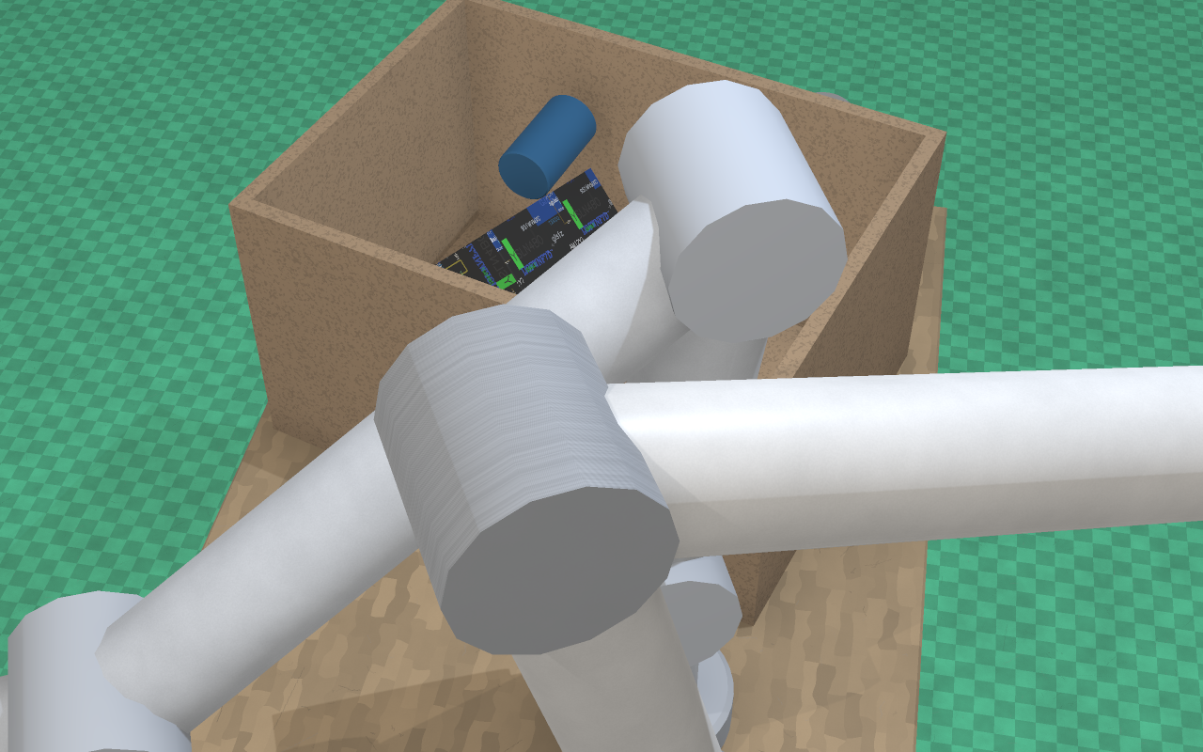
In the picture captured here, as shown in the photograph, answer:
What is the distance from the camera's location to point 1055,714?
195.5 cm

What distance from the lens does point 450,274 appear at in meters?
1.082

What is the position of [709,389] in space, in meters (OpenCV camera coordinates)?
(0.041, 0.005, 0.636)

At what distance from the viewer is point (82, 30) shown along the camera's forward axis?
9.685ft

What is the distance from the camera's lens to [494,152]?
4.603 feet

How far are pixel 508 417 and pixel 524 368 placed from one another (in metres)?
0.024

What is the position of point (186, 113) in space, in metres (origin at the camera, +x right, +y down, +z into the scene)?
(-0.683, -0.433, 2.781)

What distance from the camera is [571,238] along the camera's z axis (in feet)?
4.125

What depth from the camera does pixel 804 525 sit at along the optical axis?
63.7cm

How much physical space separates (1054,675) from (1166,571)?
0.755 ft

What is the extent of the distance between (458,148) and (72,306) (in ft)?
4.099

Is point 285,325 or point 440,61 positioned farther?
point 440,61

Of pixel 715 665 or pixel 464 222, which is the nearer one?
pixel 715 665

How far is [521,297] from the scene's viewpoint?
31.92 inches

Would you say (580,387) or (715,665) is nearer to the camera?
(580,387)

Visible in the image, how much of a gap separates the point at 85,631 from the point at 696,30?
2.283 m

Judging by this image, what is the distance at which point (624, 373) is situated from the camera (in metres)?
0.809
